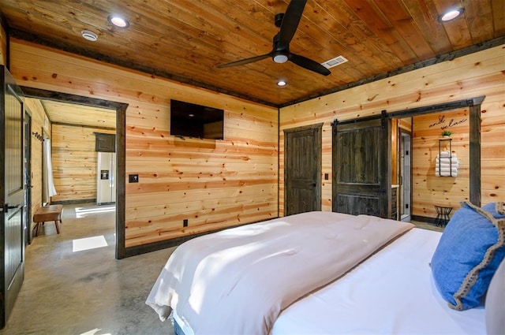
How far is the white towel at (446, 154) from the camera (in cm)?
486.7
